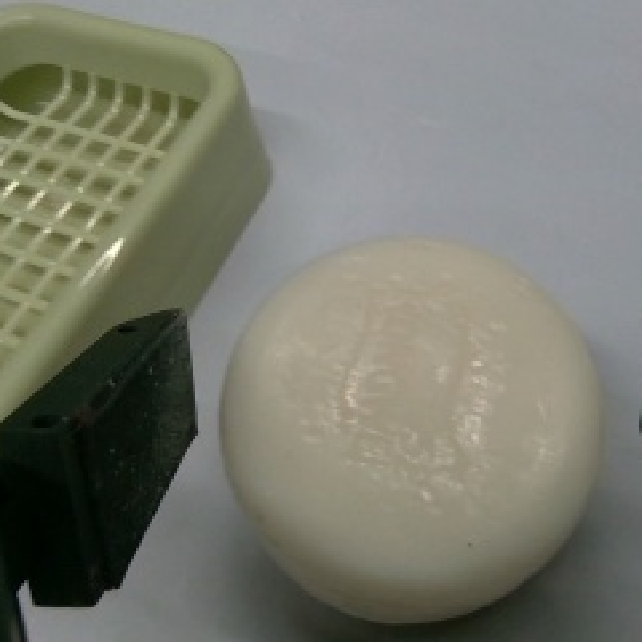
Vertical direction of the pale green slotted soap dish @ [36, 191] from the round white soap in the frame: up
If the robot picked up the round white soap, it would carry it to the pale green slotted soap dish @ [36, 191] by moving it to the left in the frame.
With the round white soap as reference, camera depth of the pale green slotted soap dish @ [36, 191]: farther.
